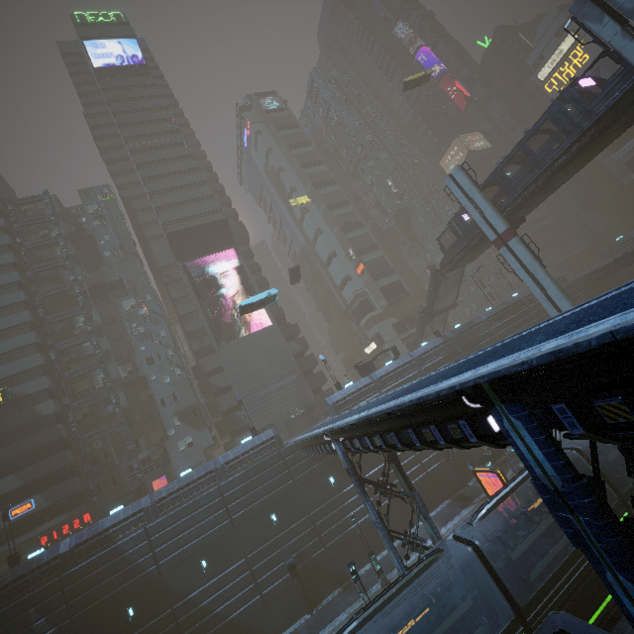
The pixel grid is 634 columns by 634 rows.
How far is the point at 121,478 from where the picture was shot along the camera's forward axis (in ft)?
120

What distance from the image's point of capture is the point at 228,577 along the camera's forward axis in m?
25.3

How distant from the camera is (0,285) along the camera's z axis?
39.5m

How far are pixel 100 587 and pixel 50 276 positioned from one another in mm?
38696

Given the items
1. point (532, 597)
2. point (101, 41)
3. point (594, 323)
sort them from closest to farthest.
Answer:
point (594, 323) → point (532, 597) → point (101, 41)

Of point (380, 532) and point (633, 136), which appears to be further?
point (633, 136)

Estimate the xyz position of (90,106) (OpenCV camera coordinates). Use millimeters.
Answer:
(-42911, -39906, 60094)

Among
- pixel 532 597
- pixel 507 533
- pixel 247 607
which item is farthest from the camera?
pixel 247 607

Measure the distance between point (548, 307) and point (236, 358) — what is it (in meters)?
35.8

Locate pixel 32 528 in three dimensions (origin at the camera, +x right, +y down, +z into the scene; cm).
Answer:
(-2820, 2094, 3139)

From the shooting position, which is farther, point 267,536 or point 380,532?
point 267,536

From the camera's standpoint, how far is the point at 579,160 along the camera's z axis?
25109 mm

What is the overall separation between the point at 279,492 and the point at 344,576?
28.3 ft

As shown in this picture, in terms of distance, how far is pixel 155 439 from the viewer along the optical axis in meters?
42.9

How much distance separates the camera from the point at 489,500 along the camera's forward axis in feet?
52.3

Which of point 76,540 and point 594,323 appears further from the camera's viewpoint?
point 76,540

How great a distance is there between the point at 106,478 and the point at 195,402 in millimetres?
12193

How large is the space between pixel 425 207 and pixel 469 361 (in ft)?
214

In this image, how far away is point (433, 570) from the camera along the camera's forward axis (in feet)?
73.0

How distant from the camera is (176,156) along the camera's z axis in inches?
2029

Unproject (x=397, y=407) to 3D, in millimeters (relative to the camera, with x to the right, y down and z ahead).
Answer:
(2286, 2567, 8977)

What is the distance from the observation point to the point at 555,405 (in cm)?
536

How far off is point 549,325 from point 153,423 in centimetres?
4777
